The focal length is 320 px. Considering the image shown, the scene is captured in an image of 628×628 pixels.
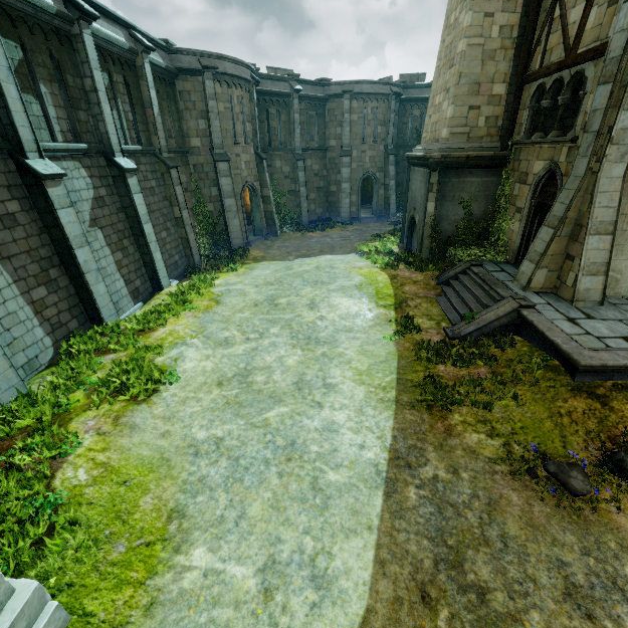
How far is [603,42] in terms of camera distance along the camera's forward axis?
8.45 metres

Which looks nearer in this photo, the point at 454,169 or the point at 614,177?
the point at 614,177

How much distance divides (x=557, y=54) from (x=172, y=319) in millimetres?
15356

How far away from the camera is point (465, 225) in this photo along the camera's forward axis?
14.5m

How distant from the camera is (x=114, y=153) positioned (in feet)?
38.1

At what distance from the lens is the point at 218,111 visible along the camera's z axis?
17871mm

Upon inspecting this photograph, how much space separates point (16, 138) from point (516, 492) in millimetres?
13707

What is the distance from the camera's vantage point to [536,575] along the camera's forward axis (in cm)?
460

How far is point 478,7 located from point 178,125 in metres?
14.4

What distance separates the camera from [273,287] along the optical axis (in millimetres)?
13397

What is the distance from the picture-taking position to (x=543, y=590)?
443 cm

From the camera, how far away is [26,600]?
3.48 meters

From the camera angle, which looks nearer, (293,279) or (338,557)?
(338,557)

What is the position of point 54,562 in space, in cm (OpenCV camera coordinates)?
(-371, 355, 461)

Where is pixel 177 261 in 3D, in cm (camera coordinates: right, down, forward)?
(-688, -263, 1613)

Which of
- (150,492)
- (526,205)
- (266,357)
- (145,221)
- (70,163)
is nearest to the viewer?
(150,492)

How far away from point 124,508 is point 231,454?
1.91 metres

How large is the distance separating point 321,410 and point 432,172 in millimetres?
11588

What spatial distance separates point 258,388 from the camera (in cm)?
822

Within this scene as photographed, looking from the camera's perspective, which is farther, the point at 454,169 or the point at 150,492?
the point at 454,169

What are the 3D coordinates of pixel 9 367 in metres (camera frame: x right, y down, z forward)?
(-7.07, 1.23, 7.45)

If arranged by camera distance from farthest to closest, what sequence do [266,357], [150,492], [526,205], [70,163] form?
[526,205] → [70,163] → [266,357] → [150,492]

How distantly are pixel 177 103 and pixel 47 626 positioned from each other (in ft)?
66.8
